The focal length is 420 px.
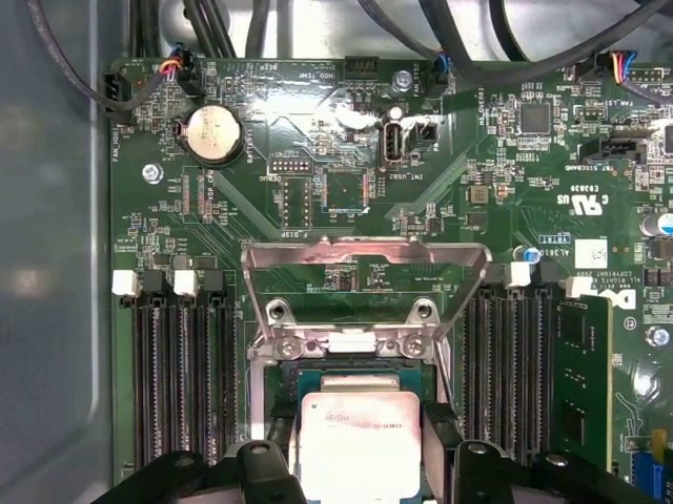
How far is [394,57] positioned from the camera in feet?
0.562

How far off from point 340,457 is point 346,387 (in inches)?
0.95

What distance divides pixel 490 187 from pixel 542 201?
0.021m

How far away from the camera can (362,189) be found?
0.529 feet

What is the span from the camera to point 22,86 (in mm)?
117

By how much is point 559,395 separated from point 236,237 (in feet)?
0.444

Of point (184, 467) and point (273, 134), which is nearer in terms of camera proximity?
point (184, 467)

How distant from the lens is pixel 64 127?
0.135 metres

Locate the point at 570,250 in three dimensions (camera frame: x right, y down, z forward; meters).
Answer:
(0.093, -0.003, 0.164)

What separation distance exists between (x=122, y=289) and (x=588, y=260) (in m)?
0.175

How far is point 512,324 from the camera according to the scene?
6.30 inches

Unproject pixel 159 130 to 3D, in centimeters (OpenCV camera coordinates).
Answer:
(-6.7, -4.9, 15.8)

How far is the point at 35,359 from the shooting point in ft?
0.396

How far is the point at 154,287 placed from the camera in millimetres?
141

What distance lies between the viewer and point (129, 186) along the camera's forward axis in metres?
0.158

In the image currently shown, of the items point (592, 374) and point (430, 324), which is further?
point (430, 324)

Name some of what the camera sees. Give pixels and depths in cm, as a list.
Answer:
- motherboard (317, 189): 16.1 cm

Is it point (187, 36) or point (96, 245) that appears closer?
point (96, 245)
